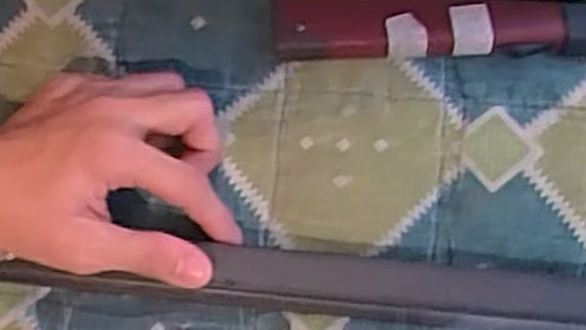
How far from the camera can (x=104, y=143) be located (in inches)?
14.75

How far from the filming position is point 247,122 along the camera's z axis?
0.433m

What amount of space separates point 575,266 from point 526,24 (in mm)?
117

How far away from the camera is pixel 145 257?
0.386 metres

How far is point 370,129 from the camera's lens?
43.1 cm

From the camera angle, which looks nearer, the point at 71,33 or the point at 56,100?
the point at 56,100

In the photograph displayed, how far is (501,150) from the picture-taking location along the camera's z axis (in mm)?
427

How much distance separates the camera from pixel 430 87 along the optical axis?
1.430 feet

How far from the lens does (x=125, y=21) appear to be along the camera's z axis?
1.457 feet

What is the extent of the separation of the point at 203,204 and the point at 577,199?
18.0 centimetres

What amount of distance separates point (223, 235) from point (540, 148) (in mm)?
159

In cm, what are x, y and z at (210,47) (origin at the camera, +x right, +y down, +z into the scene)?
(-4.2, -5.9, 44.2)

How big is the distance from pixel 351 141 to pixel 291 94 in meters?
0.039

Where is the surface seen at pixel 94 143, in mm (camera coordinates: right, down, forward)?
(-85, -9, 374)

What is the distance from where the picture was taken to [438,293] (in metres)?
0.404

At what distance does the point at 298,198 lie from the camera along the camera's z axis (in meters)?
0.425

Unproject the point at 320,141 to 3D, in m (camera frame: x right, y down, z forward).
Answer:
(0.014, -0.012, 0.430)

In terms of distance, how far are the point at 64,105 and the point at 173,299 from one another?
0.338ft

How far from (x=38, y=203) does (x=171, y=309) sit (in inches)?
3.28

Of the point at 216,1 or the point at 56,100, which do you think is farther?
the point at 216,1
